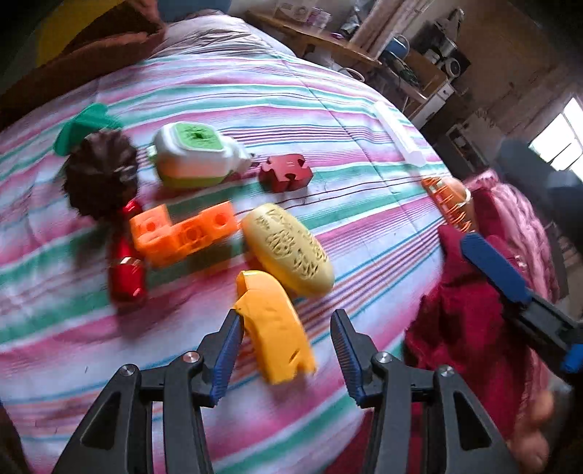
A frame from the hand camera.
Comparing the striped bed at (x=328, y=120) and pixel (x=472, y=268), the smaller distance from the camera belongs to pixel (x=472, y=268).
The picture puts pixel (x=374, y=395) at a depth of sixty-one millimetres.
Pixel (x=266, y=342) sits one hundred eleven millimetres from the camera.
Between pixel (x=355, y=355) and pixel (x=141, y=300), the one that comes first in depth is pixel (x=355, y=355).
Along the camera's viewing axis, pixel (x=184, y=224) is one hundred seventeen millimetres out.
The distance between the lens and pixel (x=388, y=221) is two hundred eighteen millimetres.
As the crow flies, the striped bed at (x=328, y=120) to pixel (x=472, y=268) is two hundred fifty-five millimetres.
